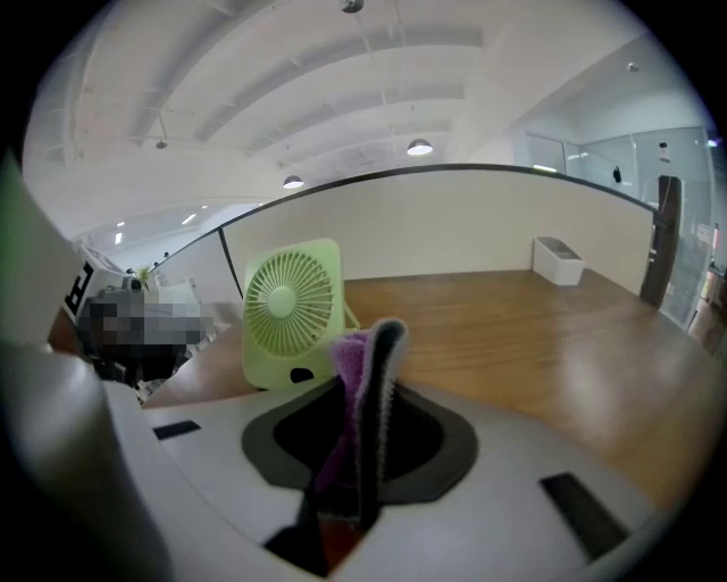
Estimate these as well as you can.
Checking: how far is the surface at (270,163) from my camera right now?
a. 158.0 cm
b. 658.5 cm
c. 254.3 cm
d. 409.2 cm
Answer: d
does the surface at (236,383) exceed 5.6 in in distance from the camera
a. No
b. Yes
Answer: b
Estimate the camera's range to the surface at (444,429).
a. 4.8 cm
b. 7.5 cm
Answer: a
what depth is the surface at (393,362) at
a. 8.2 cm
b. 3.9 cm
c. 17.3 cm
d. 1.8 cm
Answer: a
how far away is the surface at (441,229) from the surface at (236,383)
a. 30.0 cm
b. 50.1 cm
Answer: b
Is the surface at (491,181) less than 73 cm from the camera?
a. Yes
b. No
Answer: a
